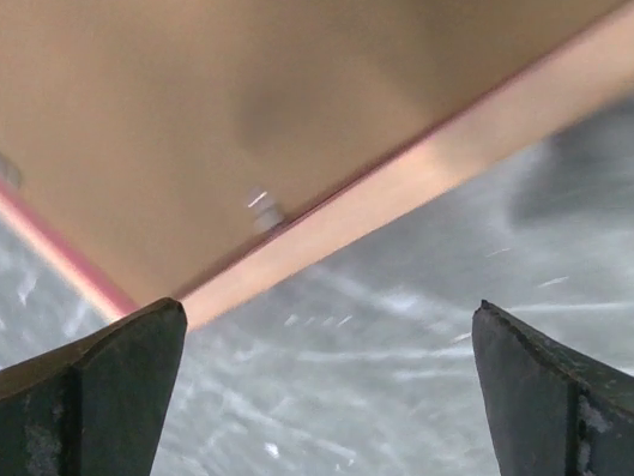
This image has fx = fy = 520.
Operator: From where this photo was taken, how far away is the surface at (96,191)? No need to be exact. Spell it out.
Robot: Twenty-four centimetres
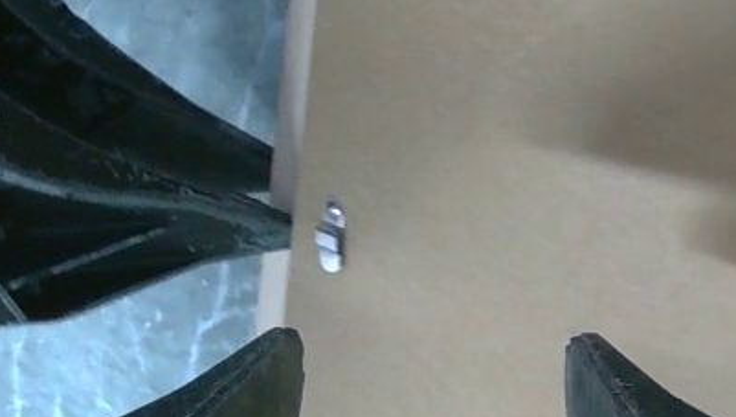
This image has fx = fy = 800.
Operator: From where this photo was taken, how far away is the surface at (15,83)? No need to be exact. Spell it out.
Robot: Twenty centimetres
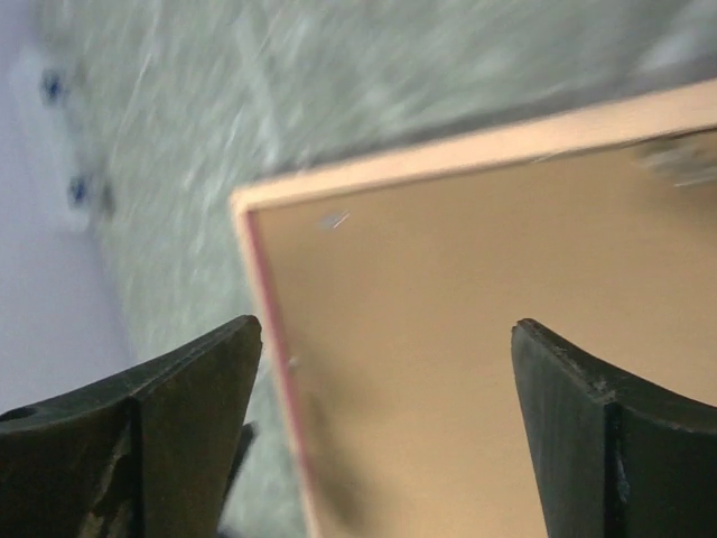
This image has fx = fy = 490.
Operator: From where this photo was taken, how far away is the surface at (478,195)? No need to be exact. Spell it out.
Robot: Twenty-four centimetres
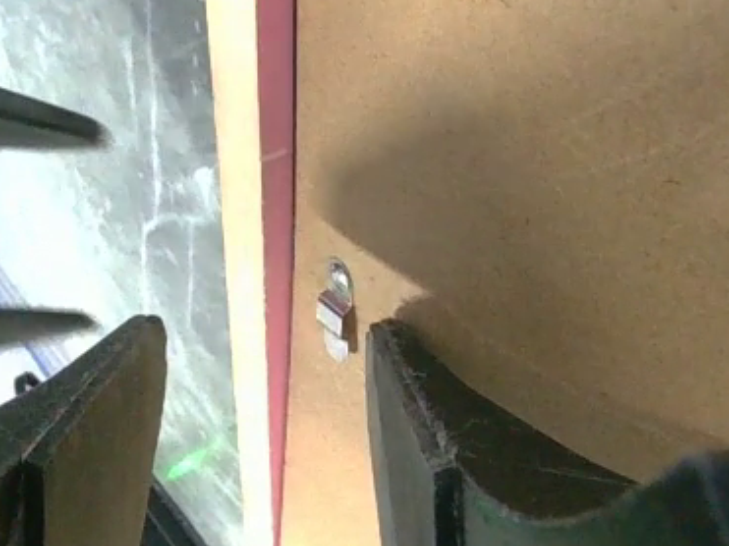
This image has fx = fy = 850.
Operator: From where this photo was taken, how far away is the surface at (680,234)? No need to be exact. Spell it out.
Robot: Ten centimetres
